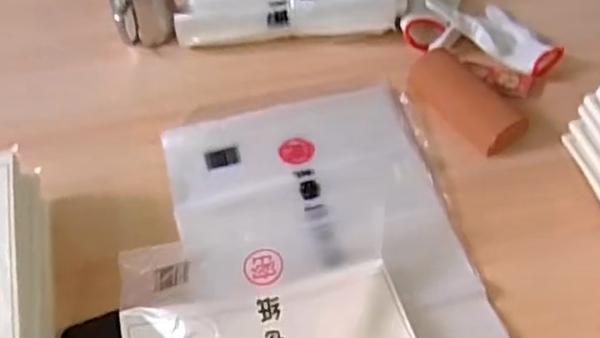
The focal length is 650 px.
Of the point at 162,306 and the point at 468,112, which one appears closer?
the point at 162,306

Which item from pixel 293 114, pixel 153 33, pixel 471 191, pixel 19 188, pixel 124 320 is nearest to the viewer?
pixel 124 320

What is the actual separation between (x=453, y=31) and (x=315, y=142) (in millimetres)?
239

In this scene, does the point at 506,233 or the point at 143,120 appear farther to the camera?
the point at 143,120

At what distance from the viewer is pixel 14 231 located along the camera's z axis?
0.607m

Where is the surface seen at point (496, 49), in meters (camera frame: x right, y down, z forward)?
(0.252, -0.152, 0.834)

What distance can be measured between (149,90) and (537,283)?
532 mm

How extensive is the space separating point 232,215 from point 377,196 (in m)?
0.158

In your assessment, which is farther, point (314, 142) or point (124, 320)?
point (314, 142)

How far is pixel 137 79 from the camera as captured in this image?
0.876 meters

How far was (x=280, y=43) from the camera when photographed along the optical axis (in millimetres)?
914

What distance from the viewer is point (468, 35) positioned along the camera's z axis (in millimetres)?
839

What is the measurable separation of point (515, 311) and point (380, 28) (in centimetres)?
41.5

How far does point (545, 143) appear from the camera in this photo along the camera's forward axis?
74.1 cm

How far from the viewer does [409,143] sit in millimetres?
762

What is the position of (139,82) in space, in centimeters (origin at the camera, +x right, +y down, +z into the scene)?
(-21.2, -11.3, 87.0)

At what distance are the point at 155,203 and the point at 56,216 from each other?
0.350 feet

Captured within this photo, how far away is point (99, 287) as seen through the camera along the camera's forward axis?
0.674 meters

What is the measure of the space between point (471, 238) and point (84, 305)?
409 mm

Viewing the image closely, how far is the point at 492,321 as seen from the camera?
61.4cm

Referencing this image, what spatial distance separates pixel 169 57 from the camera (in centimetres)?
90.9

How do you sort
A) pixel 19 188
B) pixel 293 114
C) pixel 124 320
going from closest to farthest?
pixel 124 320, pixel 19 188, pixel 293 114

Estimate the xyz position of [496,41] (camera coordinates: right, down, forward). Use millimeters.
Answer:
(258, -167, 858)
